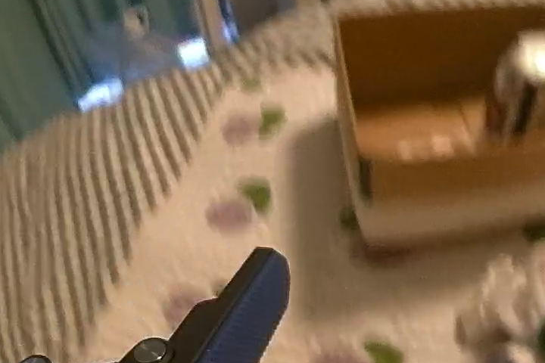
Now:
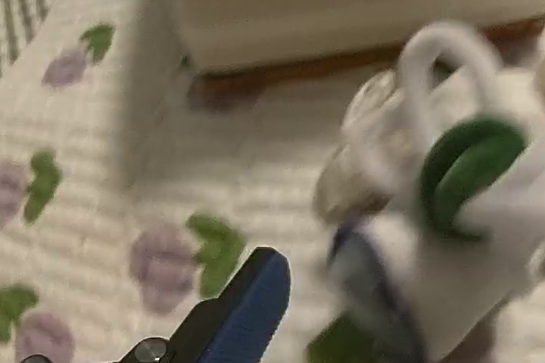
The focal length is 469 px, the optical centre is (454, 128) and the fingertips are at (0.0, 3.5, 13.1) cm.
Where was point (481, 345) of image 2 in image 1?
out of view
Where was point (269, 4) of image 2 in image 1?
[429, 211]
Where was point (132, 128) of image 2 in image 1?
[305, 274]
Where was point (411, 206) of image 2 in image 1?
[533, 342]
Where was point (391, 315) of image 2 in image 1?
out of view
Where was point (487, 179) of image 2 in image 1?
out of view
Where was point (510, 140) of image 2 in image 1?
out of view
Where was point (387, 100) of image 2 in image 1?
[514, 281]
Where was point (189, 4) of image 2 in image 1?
[373, 207]
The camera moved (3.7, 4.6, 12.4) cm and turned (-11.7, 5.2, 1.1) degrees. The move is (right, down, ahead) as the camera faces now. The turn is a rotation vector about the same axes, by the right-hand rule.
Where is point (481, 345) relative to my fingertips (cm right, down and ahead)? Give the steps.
Match in image 1: out of view, so can't triangulate
Estimated depth ≈ 16.5 cm
Right of the camera ≈ 1.0 cm
Down from the camera ≈ 8.3 cm
Offset = (right, down, depth) − fingertips = (1.0, 8.3, 16.5) − (0.0, 3.5, 13.1) = (1.0, 4.8, 3.4) cm
Would closing now pinch that exact spot? no
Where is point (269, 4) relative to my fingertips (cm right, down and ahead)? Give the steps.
Match in image 1: (429, 211)
Lens distortion: too large to triangulate
Estimated depth ≈ 19.3 cm
Right of the camera ≈ -8.3 cm
Down from the camera ≈ -5.5 cm
Offset = (right, down, depth) − fingertips = (-8.3, -5.5, 19.3) − (0.0, 3.5, 13.1) = (-8.3, -9.0, 6.2) cm
Would closing now pinch that exact spot? no
